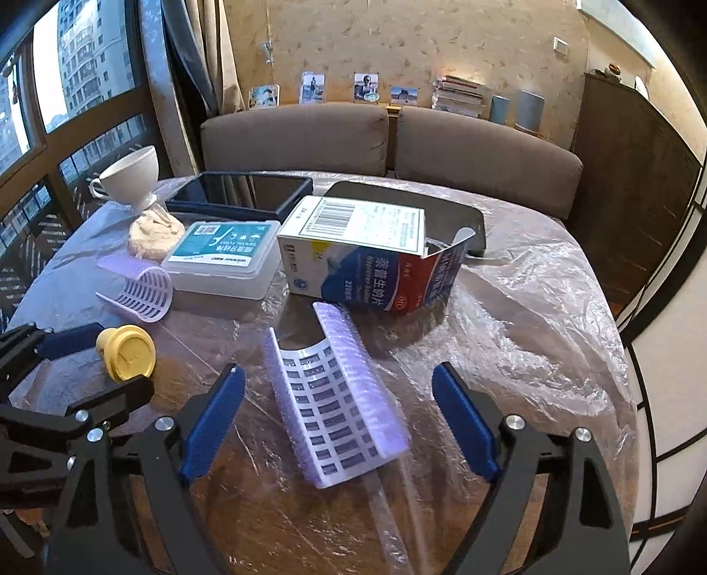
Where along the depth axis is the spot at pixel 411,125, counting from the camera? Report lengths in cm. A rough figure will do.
94 centimetres.
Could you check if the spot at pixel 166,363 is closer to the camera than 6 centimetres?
No.
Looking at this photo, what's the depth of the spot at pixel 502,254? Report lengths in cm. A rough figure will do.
19 centimetres.
